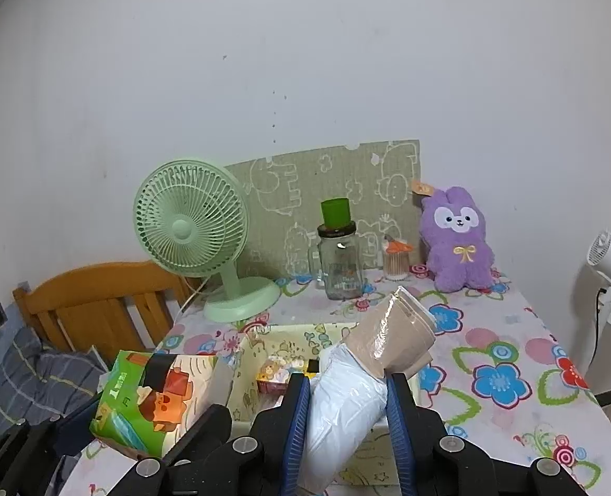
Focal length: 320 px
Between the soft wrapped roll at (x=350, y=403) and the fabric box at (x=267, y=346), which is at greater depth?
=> The fabric box lies farther out.
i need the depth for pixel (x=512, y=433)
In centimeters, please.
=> 24.9 cm, roughly.
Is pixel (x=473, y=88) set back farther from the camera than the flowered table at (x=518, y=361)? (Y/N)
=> Y
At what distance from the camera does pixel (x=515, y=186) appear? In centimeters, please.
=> I'd say 61.0 cm.
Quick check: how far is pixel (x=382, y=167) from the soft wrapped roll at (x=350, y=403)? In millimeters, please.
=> Approximately 615 mm.
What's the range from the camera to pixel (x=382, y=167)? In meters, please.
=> I'd say 0.657 m.
